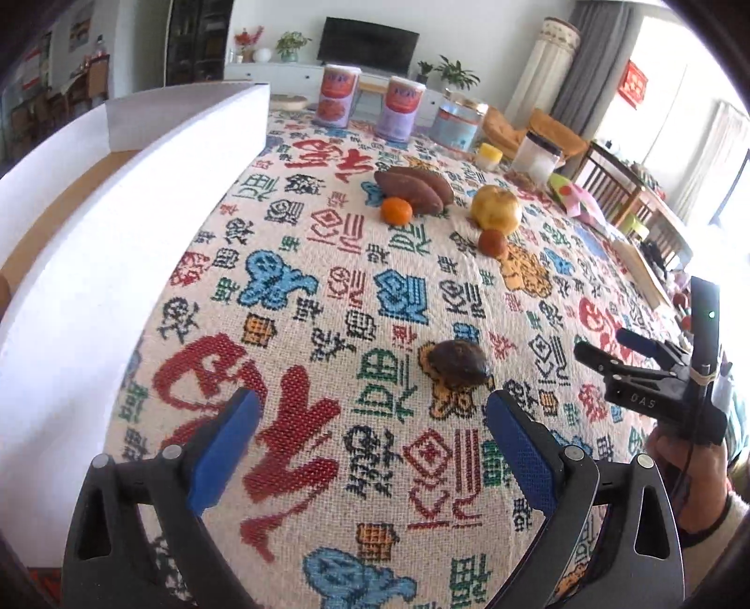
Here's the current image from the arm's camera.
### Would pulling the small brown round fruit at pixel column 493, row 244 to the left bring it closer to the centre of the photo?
yes

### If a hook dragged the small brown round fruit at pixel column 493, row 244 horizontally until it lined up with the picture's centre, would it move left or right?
left

